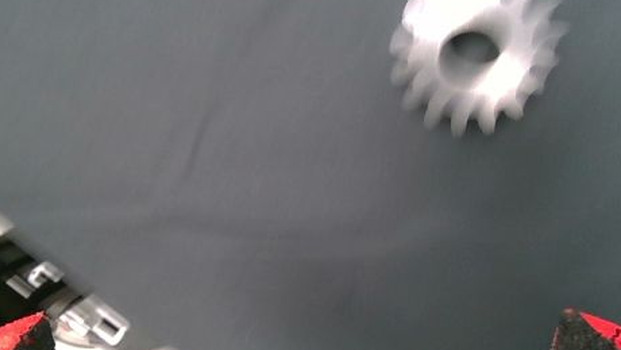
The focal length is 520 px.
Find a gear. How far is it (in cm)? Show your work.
Pixel: (477, 35)
Endpoints: (406, 7), (545, 76)
Span in pixels = sqrt((545 - 406)**2 + (76 - 7)**2) = 155 px
Real span ~ 4.6 cm
Depth = focal length * real span / span in pixels = 520 * 4.6 / 155 = 15.4 cm
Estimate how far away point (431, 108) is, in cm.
16.4
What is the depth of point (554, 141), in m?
0.160
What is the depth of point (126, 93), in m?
0.196
